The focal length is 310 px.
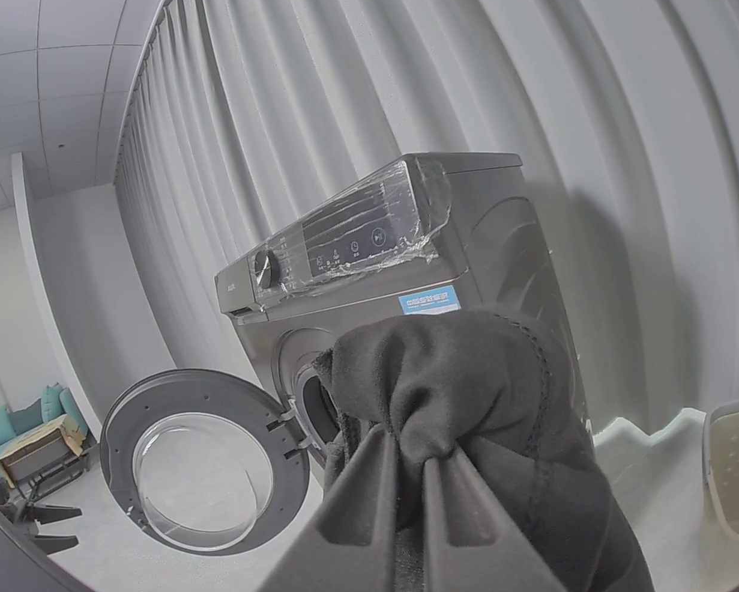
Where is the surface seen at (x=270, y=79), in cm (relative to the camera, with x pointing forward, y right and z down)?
(107.0, -42.5, -86.5)

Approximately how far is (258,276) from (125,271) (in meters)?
4.26

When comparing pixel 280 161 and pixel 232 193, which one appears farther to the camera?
pixel 232 193

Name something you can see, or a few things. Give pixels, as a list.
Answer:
- bunched cloth [475,389]

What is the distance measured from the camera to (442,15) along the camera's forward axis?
574 millimetres

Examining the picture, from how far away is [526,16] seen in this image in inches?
18.98

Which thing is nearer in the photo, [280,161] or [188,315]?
[280,161]

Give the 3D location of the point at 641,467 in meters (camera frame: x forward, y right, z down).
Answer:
(0.581, 0.683, 0.472)

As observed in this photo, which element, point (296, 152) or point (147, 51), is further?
point (147, 51)

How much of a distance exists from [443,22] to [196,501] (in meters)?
1.25

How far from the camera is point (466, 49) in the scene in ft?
1.93

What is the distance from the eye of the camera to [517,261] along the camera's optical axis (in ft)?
1.31

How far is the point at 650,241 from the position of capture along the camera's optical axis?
0.53 m

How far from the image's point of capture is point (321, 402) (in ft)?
2.13

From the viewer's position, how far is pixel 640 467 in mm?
583

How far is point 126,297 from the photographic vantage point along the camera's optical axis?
3474 mm

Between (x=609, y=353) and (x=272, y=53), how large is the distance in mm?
1603

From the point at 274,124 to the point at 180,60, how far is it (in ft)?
3.78
